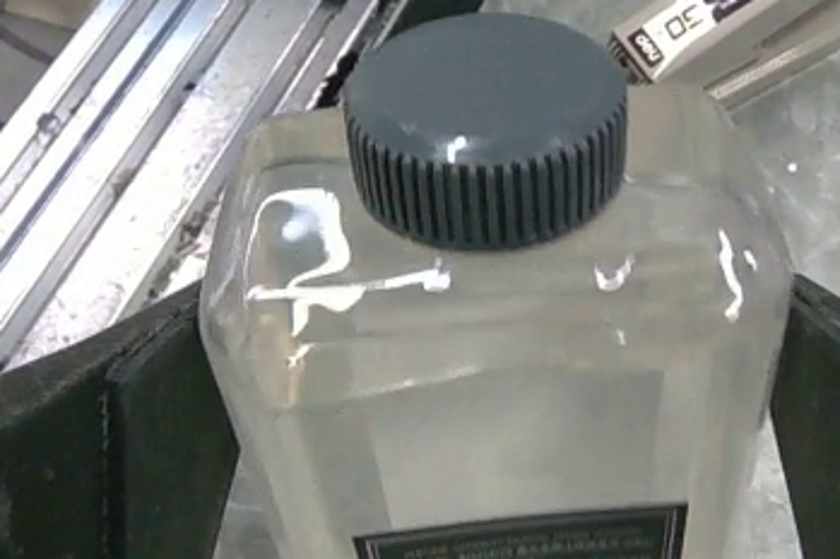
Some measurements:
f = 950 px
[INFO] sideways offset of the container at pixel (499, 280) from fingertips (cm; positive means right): -0.2
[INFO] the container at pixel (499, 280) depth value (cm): 10.2
